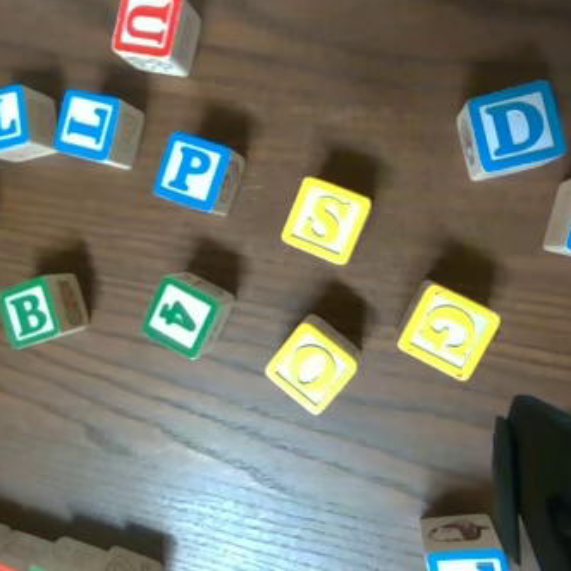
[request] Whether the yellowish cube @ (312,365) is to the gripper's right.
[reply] yes
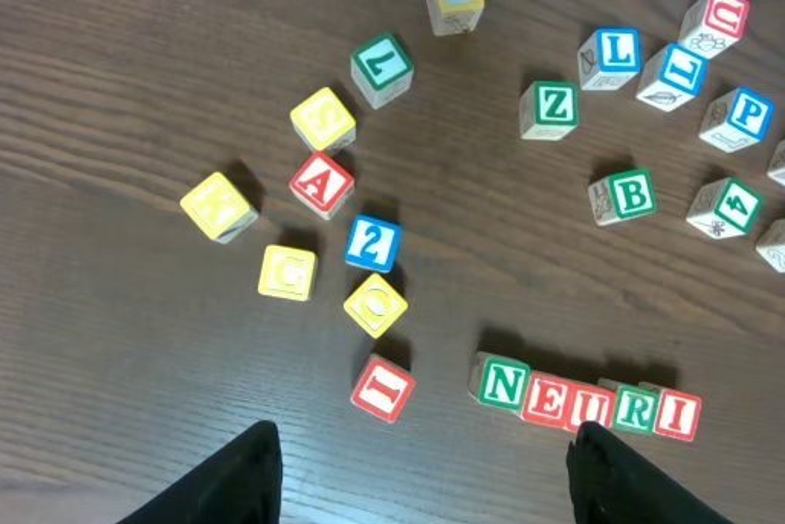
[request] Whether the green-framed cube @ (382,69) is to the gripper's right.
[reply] no
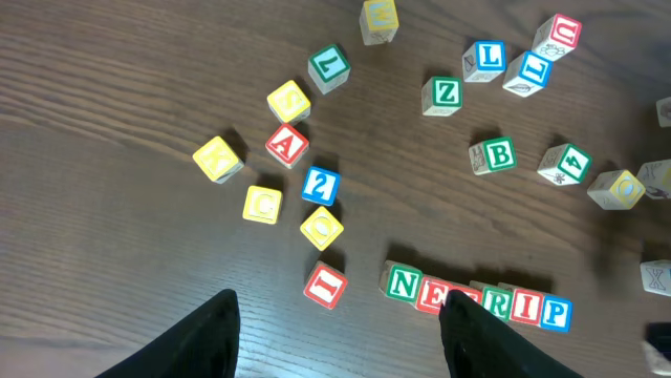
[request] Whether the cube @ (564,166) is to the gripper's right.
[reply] yes
